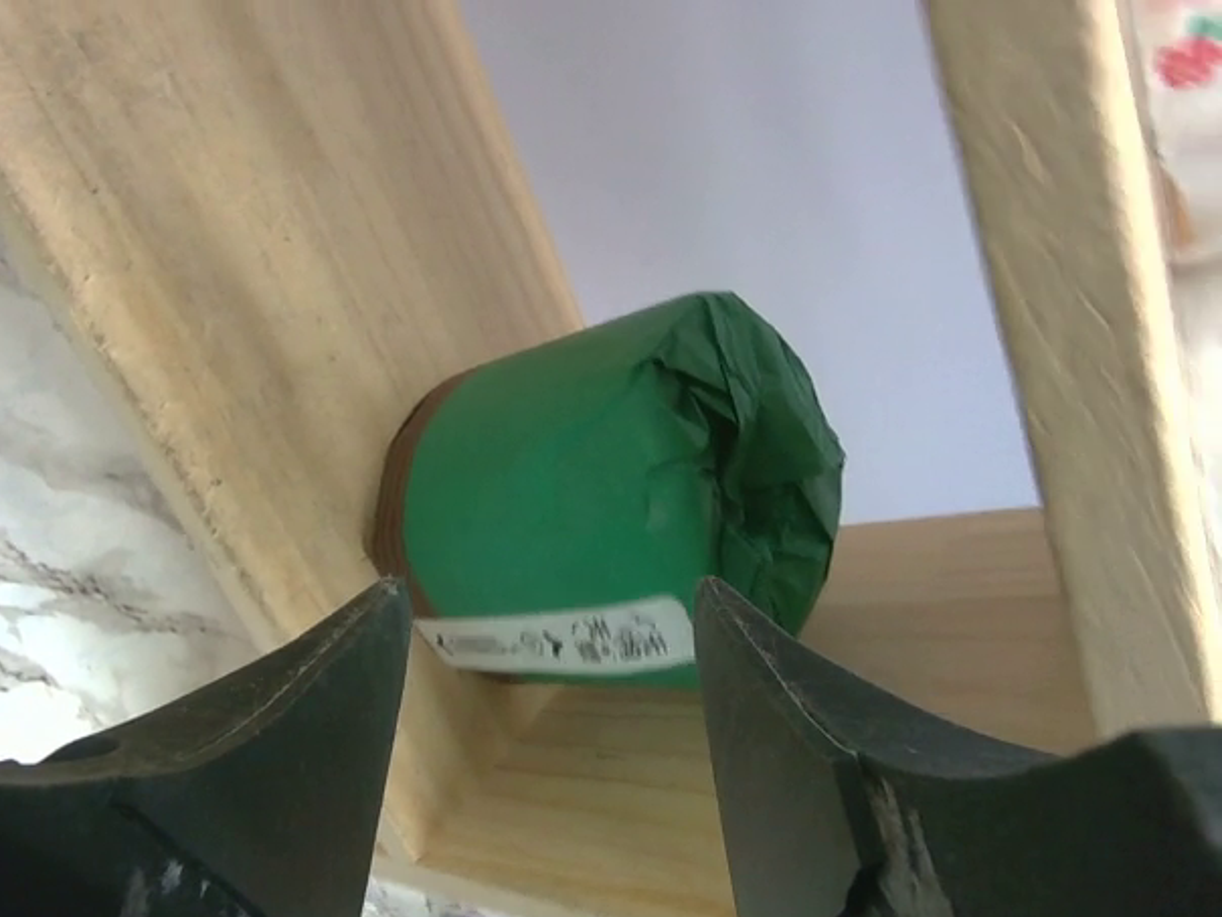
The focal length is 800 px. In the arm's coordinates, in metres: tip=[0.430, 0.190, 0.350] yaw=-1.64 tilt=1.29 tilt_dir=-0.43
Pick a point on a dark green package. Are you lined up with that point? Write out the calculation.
Dark green package: pixel (626, 460)
Spot straight below the gripper: (547, 595)
Error right in the picture: about 0.043 m
Error up in the picture: about 0.038 m
Picture right, in the arm's axes = (cos(yaw), sin(yaw)) = (cos(-1.64), sin(-1.64)) = (-0.069, -0.998)
Picture up, in the arm's axes = (-sin(yaw), cos(yaw)) = (0.998, -0.069)
Move = error right * picture right + error up * picture up = 0.043 * (-0.069, -0.998) + 0.038 * (0.998, -0.069) = (0.035, -0.046) m
Goal = tip + move = (0.430, 0.190) + (0.035, -0.046) = (0.465, 0.144) m
Distance to move = sqrt(0.035^2 + (-0.046)^2) = 0.058 m
Lined up (within 0.02 m)? 0.058 >= 0.02, so no
